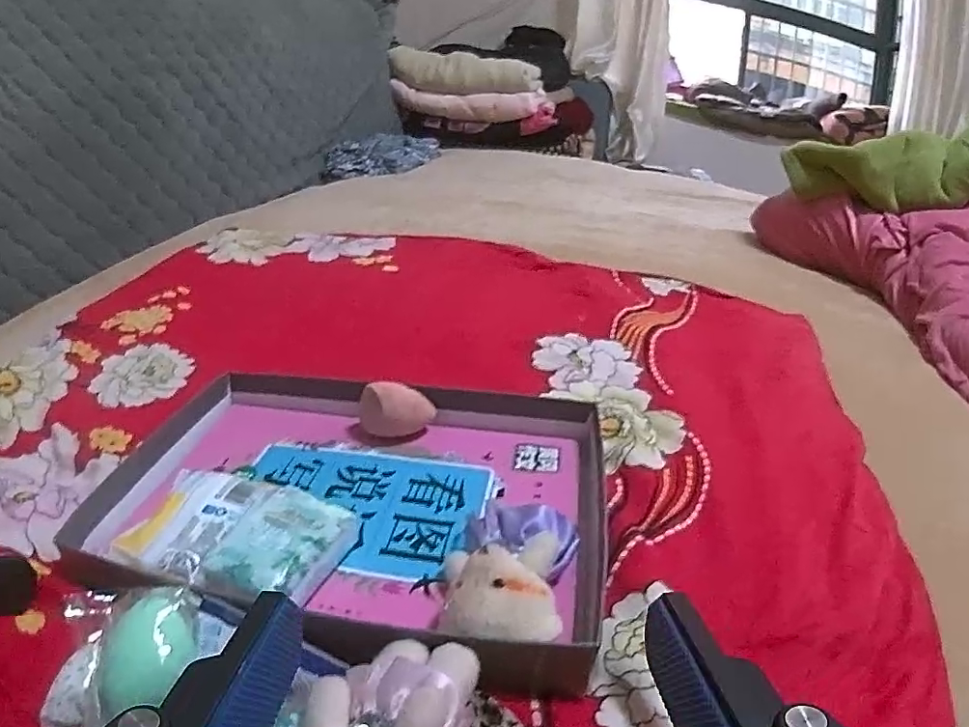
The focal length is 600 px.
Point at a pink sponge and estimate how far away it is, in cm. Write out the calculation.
Location: (397, 407)
Edges: (359, 410), (436, 410)
Span in the image = 436 − 359 = 77 px
Physical span ≈ 5.6 cm
Distance from the camera = focal length × physical span ÷ span in the image = 600 × 5.6 ÷ 77 = 43.6 cm
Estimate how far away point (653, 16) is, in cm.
202.3
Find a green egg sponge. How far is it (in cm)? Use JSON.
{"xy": [146, 646], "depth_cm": 20.9}
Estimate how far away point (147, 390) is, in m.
0.46
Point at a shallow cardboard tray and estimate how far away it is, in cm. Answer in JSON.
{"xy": [585, 544], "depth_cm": 33.3}
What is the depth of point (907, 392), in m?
0.56
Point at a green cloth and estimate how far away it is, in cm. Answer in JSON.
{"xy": [943, 167], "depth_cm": 71.5}
